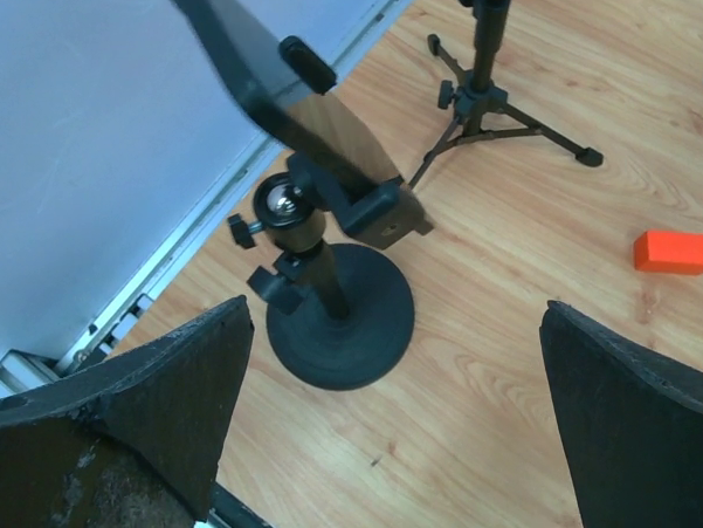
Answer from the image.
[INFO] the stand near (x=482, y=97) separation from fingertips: 262 millimeters
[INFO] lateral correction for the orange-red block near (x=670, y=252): Right 204 millimeters
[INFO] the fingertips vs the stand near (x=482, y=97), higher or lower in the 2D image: Lower
